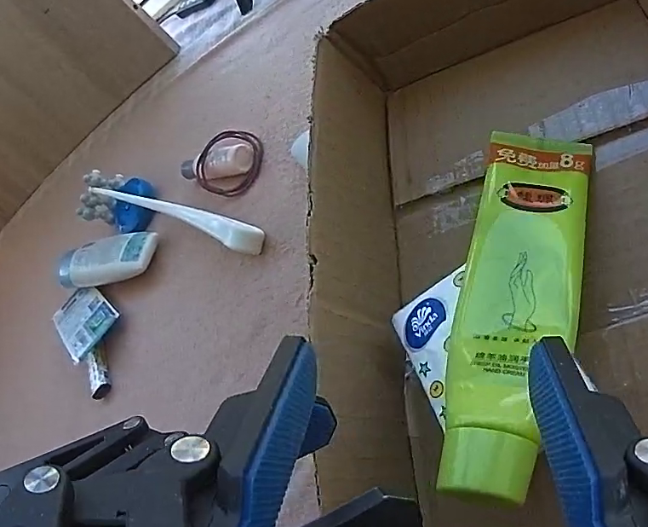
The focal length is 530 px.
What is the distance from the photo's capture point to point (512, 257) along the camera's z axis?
182mm

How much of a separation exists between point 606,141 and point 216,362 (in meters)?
0.26

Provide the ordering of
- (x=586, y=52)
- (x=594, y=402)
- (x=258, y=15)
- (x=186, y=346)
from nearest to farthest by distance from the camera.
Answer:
(x=594, y=402) → (x=586, y=52) → (x=186, y=346) → (x=258, y=15)

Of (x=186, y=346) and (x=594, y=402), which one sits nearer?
(x=594, y=402)

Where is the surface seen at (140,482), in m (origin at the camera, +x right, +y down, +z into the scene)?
(-0.030, 0.035, 0.075)

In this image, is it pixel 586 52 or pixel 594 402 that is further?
pixel 586 52

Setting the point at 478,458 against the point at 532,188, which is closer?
the point at 478,458

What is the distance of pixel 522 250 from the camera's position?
0.597 ft

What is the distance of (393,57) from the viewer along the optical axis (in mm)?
274

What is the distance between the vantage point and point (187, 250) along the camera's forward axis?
386 mm

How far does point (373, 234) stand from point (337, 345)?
6.6 centimetres

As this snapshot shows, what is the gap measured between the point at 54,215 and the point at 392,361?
1.863ft

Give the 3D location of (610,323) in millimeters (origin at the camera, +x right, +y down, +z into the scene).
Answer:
(108, 25, 180)

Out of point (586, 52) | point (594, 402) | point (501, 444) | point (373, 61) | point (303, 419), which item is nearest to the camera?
point (594, 402)

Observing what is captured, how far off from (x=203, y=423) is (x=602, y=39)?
0.32 metres

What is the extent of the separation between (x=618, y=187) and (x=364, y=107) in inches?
5.49

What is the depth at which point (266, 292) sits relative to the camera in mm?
315

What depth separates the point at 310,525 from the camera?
104mm

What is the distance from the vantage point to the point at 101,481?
8.1cm

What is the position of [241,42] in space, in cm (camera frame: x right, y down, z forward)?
(-8.2, -20.0, 45.3)

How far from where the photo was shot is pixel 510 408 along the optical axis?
144 mm

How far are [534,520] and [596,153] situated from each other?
0.16 metres

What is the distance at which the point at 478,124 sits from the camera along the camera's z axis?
250mm
